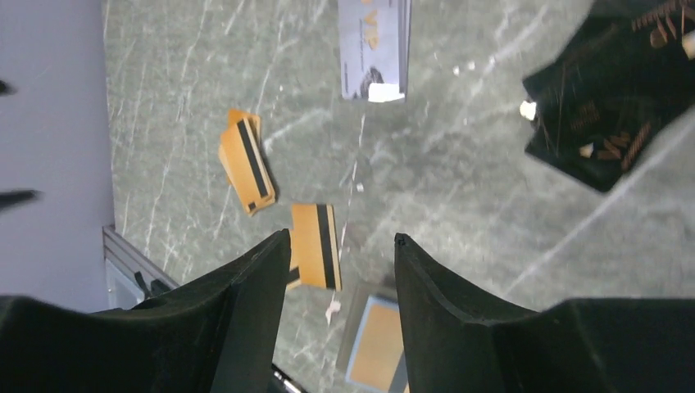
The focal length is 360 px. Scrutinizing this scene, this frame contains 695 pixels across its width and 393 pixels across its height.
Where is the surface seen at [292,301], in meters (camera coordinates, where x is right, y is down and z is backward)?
(-0.067, 0.118, -0.391)

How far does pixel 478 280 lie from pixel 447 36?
177mm

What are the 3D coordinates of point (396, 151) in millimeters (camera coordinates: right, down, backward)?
(34, -34, -284)

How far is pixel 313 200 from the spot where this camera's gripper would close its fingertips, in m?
0.201

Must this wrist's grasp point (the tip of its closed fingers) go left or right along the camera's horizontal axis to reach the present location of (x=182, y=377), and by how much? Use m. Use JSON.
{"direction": "left", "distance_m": 0.023}

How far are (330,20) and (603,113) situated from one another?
216mm

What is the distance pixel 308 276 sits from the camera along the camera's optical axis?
367 millimetres

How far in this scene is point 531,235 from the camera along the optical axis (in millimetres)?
236

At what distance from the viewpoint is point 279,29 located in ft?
1.095

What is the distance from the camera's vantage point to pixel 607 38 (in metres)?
0.189

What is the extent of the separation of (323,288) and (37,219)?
54.5 cm

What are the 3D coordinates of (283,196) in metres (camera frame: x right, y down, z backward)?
(-0.074, 0.002, -0.371)

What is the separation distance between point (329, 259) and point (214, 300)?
27.3 centimetres

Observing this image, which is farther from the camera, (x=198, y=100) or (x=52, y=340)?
(x=198, y=100)

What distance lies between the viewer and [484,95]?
0.238m

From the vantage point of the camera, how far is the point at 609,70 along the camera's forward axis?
19.1cm

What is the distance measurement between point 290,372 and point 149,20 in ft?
1.581

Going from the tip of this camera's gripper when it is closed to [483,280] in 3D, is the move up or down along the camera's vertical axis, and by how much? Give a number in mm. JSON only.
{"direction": "down", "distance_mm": 44}

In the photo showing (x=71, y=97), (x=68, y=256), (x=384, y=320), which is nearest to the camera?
(x=384, y=320)

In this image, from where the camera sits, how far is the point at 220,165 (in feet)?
1.398

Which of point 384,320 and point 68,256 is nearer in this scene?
point 384,320

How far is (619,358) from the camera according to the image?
0.030m

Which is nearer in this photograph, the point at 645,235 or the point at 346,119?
the point at 645,235

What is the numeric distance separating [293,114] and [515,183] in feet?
0.684

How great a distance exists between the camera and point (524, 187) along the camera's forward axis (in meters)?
0.233

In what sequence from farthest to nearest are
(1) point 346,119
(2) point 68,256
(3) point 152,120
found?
(2) point 68,256 → (3) point 152,120 → (1) point 346,119

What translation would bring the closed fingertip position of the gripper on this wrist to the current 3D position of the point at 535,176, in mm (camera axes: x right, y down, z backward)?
(123, -31, -79)
